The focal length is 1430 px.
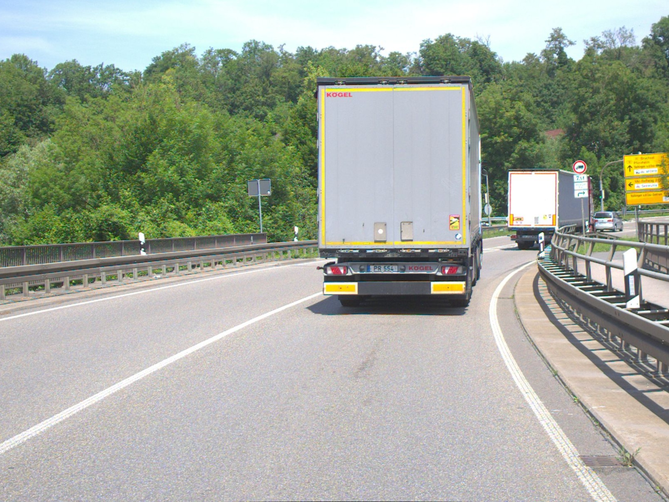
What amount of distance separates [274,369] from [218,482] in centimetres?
654

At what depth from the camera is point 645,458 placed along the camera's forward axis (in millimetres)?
9241

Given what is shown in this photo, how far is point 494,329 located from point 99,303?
8.90 meters

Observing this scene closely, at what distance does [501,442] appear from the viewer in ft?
33.8

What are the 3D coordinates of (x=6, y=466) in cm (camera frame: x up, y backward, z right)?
(-136, -916, -209)

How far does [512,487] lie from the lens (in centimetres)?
859

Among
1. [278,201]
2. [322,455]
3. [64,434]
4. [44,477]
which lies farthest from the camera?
[278,201]

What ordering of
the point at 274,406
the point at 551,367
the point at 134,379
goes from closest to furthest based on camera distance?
the point at 274,406
the point at 134,379
the point at 551,367

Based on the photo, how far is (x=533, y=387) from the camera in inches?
534

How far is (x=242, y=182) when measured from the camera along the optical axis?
5985 centimetres

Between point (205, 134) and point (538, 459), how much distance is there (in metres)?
47.5

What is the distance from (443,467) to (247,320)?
13112 mm

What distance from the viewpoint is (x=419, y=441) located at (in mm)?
10253

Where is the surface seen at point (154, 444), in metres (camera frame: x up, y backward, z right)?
(-1.35, -10.09, -1.27)

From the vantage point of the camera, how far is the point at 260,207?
57.9m

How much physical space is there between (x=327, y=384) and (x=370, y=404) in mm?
1448

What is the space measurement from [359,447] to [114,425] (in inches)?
84.2

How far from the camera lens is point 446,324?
21625 millimetres

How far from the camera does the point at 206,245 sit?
45.0m

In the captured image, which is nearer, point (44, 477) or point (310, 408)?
point (44, 477)

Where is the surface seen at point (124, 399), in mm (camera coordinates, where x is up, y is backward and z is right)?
(-1292, -12568, -1842)

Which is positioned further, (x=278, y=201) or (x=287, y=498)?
(x=278, y=201)

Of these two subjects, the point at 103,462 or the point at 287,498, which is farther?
the point at 103,462
